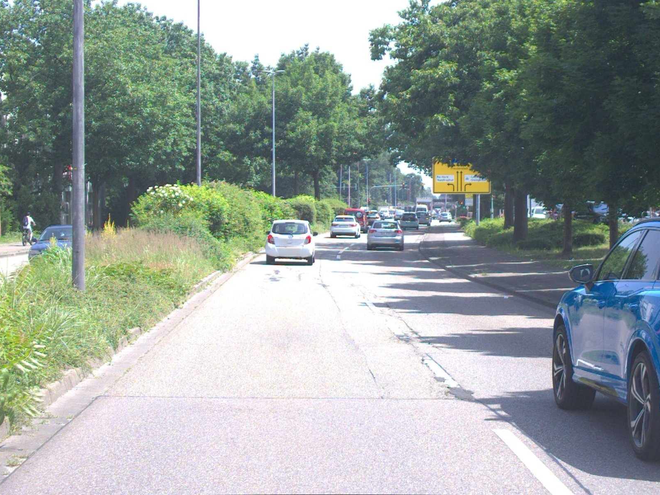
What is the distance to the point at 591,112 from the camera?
29.1 meters

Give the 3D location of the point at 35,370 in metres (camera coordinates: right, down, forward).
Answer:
(-2.31, 0.96, 11.08)

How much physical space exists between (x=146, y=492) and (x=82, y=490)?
374 mm

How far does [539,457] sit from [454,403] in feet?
9.95

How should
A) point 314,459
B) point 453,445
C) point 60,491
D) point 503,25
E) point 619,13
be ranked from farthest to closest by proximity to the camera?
1. point 503,25
2. point 619,13
3. point 453,445
4. point 314,459
5. point 60,491

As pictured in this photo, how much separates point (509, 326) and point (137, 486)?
15143 mm

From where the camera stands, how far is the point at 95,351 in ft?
47.1

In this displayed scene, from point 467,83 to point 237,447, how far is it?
4494cm

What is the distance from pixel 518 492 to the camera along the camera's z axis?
821 centimetres

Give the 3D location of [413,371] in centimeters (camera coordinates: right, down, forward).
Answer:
(89, 132, 1513)

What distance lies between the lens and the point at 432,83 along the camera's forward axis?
54.4 meters

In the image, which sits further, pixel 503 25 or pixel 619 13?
pixel 503 25

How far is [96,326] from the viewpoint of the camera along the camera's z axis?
607 inches

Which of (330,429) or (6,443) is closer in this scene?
(6,443)

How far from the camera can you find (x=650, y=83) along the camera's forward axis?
2665 centimetres

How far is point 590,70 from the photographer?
2826 centimetres

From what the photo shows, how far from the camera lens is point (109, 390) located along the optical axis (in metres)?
12.9

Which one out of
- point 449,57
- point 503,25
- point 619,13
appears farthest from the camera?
point 449,57

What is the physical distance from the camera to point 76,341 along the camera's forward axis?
13.0 m

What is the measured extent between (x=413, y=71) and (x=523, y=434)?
46.7m

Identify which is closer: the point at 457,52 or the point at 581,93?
the point at 581,93

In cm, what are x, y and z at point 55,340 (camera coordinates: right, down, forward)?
(-217, 73, 1116)

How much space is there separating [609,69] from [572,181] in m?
14.0
